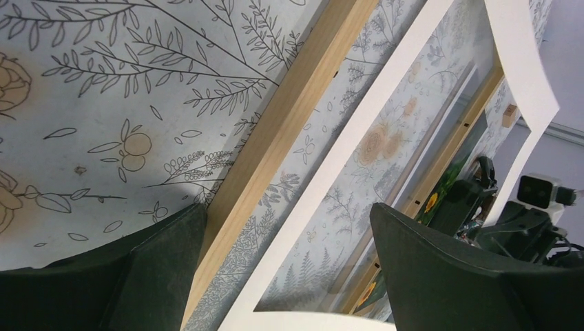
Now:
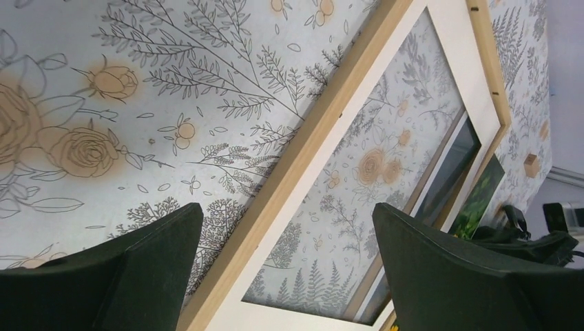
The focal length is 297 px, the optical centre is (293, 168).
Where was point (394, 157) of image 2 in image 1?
[397, 130]
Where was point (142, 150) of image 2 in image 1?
[67, 186]
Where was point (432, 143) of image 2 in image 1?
[435, 107]
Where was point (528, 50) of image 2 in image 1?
out of view
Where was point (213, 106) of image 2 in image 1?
[178, 102]
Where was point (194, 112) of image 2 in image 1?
[147, 115]
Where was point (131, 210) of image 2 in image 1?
hidden
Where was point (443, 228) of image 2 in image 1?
[428, 191]
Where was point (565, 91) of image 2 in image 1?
[559, 37]
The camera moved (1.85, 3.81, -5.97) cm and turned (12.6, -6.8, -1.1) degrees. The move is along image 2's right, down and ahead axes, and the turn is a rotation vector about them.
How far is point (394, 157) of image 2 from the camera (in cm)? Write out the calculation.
Same point in image 1: (397, 130)
Lens distortion: small
Without the rotation = (397, 130) rotated by (-12.6, 6.8, 1.1) degrees = (438, 198)
Shift in x = 438 - 394 = 44 px
Pixels from centre = 438 - 293 = 145 px
Depth = (focal length · move right - pixels from centre · move ahead) / shift = (297 · 1.85 - 145 · (-5.97)) / 44 = (549.45 - (-865.65)) / 44 = 1415.1 / 44 = 32.2 cm
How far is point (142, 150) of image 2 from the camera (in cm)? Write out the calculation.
Same point in image 1: (67, 186)
Lens distortion: small
Without the rotation = (67, 186) rotated by (-12.6, 6.8, 1.1) degrees = (111, 246)
Shift in y = 246 - 150 = 96 px
Pixels from centre = 246 - 168 = 78 px
Depth = (focal length · move down - pixels from centre · move ahead) / shift = (297 · 3.81 - 78 · (-5.97)) / 96 = (1131.57 - (-465.66)) / 96 = 1597.23 / 96 = 16.6 cm
